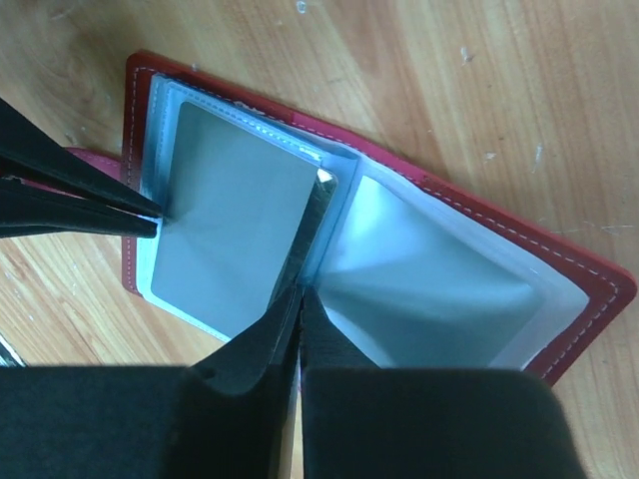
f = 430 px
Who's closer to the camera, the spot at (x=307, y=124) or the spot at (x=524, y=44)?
spot at (x=524, y=44)

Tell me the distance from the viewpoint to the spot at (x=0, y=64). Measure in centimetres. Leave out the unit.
15.7

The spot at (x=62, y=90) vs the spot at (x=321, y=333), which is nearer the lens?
spot at (x=321, y=333)

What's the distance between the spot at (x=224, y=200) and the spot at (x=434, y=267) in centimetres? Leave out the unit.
7.2

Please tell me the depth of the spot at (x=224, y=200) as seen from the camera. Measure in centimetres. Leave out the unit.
14.5

